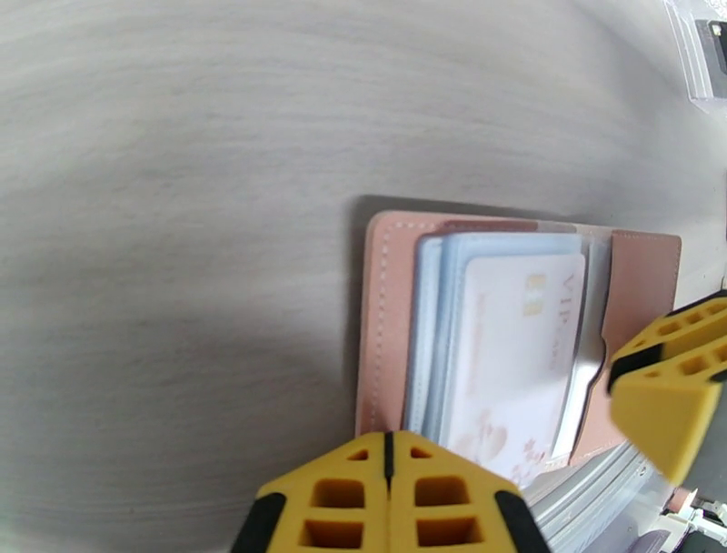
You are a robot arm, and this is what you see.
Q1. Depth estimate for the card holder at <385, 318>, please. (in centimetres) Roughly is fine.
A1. Approximately 9 centimetres.

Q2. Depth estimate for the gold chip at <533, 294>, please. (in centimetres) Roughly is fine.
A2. Approximately 10 centimetres.

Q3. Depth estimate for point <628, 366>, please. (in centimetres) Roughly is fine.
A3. Approximately 11 centimetres.

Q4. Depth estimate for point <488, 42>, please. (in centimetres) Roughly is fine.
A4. Approximately 10 centimetres.

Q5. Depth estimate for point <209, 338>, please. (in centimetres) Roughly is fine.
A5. Approximately 7 centimetres.

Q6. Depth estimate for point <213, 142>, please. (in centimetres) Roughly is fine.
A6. Approximately 7 centimetres.

